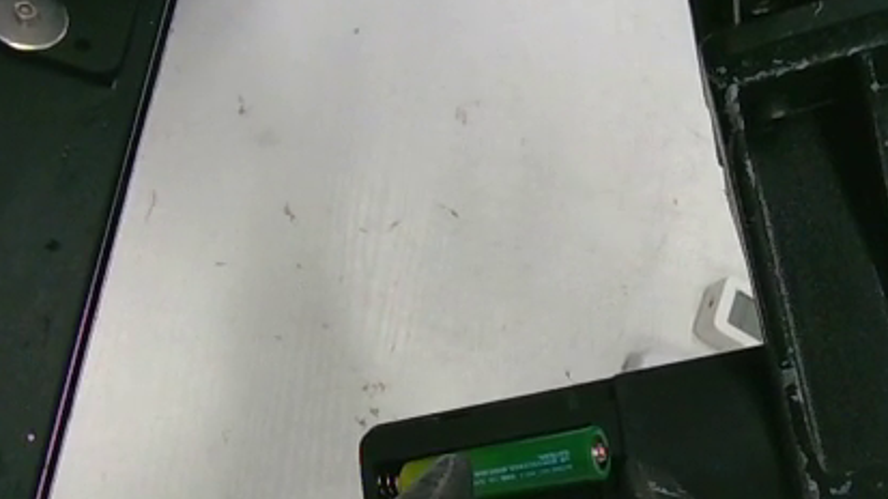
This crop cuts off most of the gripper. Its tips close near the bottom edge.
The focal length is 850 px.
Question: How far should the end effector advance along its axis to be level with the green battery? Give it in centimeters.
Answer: 0.8 centimeters

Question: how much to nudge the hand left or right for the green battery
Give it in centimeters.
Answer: 0.3 centimeters right

